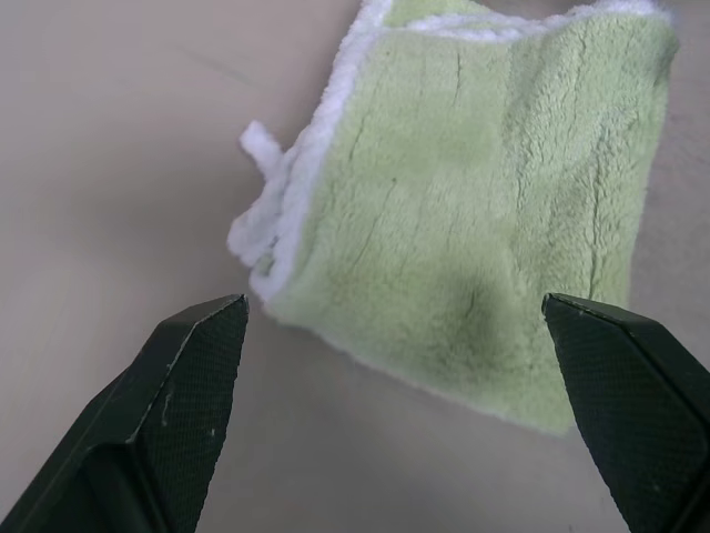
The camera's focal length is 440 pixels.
Quick one: depth of pixel [614, 446]?
about 3.0 inches
From the camera, how far is pixel [393, 62]?
about 5.9 inches
checking depth order, pixel [526, 350] or pixel [409, 119] nearer the camera?
pixel [526, 350]
Camera distance of pixel [614, 221]?
about 4.9 inches
what depth is pixel [398, 203] at
about 5.2 inches
Pixel [650, 350] is how far from the camera?
about 2.7 inches
what is distance between pixel [409, 119] and pixel [393, 62]
about 1.0 inches
